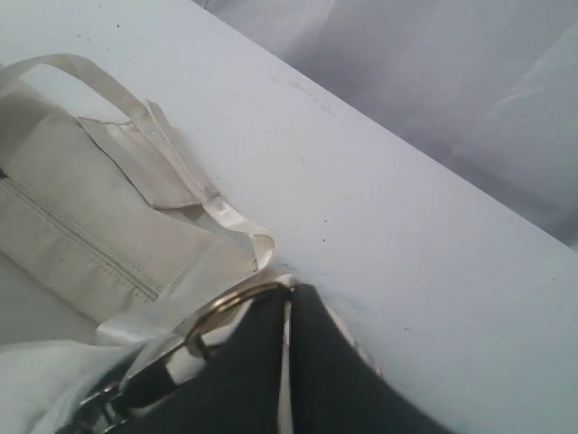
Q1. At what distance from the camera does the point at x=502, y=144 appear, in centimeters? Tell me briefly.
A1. The camera is separated from the point at x=502, y=144 by 61.4 centimeters.

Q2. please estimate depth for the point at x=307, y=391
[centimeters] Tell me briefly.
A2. In this image, the depth of the point at x=307, y=391 is roughly 7.3 centimeters.

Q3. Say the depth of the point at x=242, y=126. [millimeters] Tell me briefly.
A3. The point at x=242, y=126 sits 492 millimeters from the camera.

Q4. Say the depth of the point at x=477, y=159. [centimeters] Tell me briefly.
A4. The z-distance from the camera to the point at x=477, y=159 is 64.5 centimeters.

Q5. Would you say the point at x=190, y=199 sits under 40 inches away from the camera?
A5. yes

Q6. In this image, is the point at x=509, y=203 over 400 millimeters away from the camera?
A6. yes

